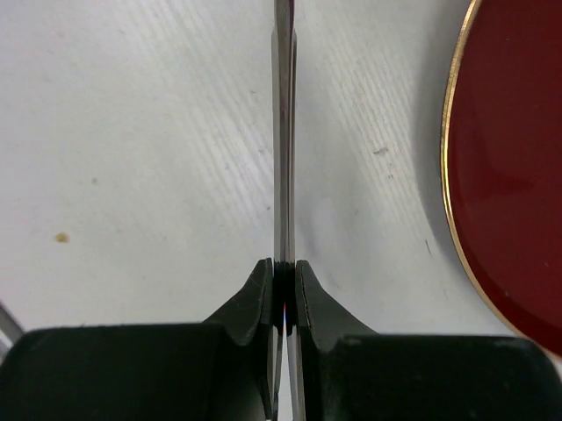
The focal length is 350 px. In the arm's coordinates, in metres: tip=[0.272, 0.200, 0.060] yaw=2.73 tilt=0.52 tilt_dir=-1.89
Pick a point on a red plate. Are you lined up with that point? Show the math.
Red plate: at (502, 116)
Going straight down, the gripper lands at: (284, 257)
Offset right in the picture ≈ 0.102 m
Offset up in the picture ≈ 0.056 m
Picture right, in the arm's axes = (cos(yaw), sin(yaw)) = (cos(2.73), sin(2.73)) = (-0.916, 0.400)
Picture up, in the arm's axes = (-sin(yaw), cos(yaw)) = (-0.400, -0.916)
Move = offset right · picture right + offset up · picture up = 0.102 · (-0.916, 0.400) + 0.056 · (-0.400, -0.916) = (-0.116, -0.010) m
New position = tip + move = (0.272, 0.200) + (-0.116, -0.010) = (0.156, 0.190) m
Length of the move = √((-0.116)² + (-0.010)²) = 0.116 m
Lined up (within 0.02 m)? 0.116 ≥ 0.02, so no
